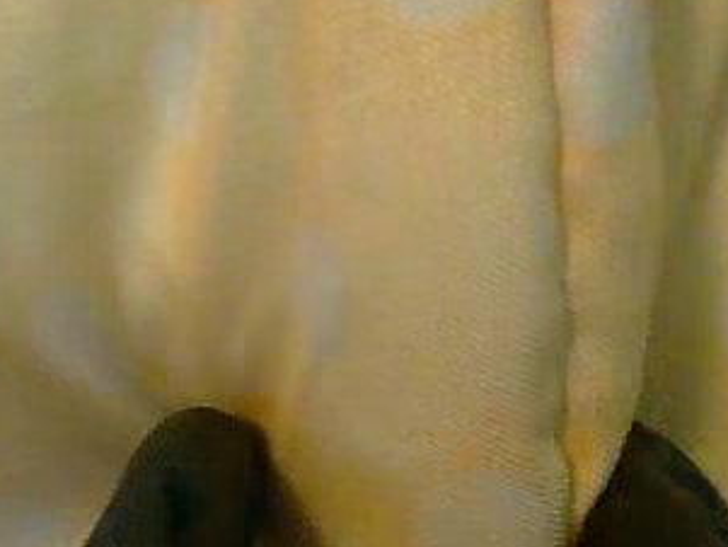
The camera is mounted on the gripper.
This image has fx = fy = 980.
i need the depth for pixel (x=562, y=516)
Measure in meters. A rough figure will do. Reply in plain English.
0.07 metres or so.
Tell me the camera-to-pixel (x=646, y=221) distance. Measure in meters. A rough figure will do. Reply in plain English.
Approximately 0.08 metres.
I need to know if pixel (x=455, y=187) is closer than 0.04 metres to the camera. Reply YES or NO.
NO
